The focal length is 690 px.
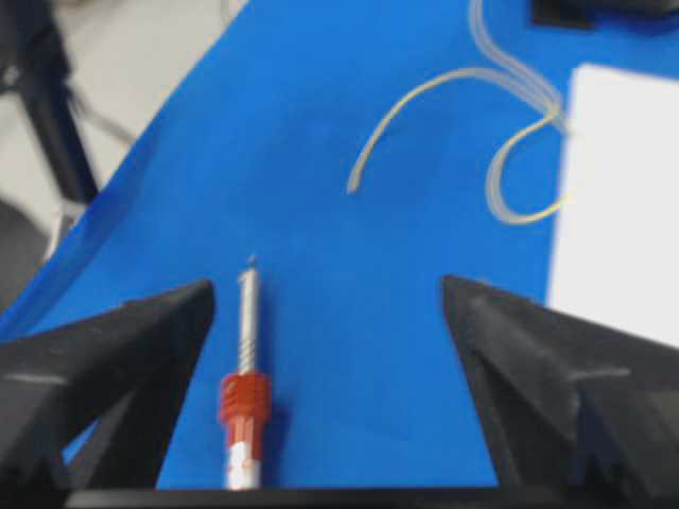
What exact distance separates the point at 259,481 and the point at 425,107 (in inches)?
12.56

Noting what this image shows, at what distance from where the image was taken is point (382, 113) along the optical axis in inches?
20.63

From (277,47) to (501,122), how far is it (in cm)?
20.5

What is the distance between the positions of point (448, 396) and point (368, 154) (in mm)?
200

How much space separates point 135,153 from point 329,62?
0.182m

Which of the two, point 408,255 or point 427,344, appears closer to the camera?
point 427,344

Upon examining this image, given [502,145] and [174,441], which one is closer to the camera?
[174,441]

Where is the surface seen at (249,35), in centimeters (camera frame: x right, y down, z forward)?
(-7.5, -20.1, 60.4)

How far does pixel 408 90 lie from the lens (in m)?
0.545

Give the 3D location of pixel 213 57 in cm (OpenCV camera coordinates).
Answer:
(-10.2, -17.4, 58.1)

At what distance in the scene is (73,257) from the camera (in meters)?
0.423

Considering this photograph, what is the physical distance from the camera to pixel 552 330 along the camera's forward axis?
10.8cm

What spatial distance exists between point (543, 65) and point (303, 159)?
0.229m

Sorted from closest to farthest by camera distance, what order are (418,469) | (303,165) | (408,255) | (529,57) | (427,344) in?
(418,469)
(427,344)
(408,255)
(303,165)
(529,57)

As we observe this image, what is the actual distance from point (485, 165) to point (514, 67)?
0.432 feet

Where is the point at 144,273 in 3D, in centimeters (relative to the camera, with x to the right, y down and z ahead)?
(-11.5, 0.5, 41.8)

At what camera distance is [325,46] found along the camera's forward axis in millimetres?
589

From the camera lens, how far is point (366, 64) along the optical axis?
0.570m

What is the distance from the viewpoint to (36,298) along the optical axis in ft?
1.314

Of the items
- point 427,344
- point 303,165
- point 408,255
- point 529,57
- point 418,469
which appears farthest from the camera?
point 529,57

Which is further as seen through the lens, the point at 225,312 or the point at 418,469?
the point at 225,312

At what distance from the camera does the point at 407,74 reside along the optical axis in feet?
1.836

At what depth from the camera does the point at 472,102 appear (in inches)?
21.05
